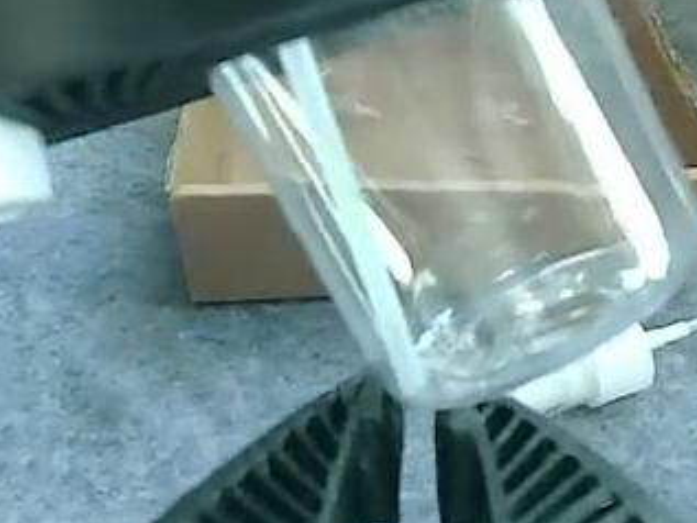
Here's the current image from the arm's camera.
Q: Say whether the point at (275, 409) is located less than 190 millimetres from the camera that shot this.
Options: No | Yes
A: No
Q: Say whether the cardboard box at (223, 247) is located less than 450 millimetres from the camera that shot this.
Options: No | Yes
A: Yes
Q: Say whether the point at (339, 337) is located less than 400 millimetres from the camera that shot this.
Options: Yes | No
A: Yes
Q: Say whether the point at (275, 403) is located less than 500 millimetres from the camera that shot this.
Options: No | Yes
A: Yes
